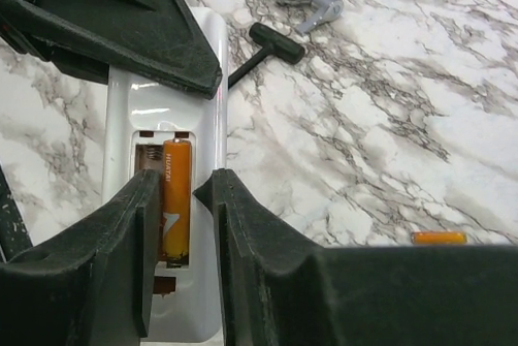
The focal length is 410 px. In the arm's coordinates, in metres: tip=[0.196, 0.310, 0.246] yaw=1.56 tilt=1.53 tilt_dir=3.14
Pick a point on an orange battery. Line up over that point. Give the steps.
Orange battery: pixel (175, 211)
Going straight down, the gripper lands at: (186, 179)
Error right in the image ≈ -0.004 m
Error up in the image ≈ -0.011 m
Image right, in the arm's axes = (cos(yaw), sin(yaw)) = (cos(1.56), sin(1.56)) = (0.011, 1.000)
Image up, in the arm's axes = (-sin(yaw), cos(yaw)) = (-1.000, 0.011)
Move = error right * image right + error up * image up = -0.004 * (0.011, 1.000) + (-0.011) * (-1.000, 0.011) = (0.011, -0.004) m
New position = tip + move = (0.196, 0.310) + (0.011, -0.004) = (0.207, 0.306) m
Length of the move = sqrt(0.011^2 + (-0.004)^2) = 0.012 m
Lined up to begin with (within 0.02 m)? 0.012 < 0.02, so yes
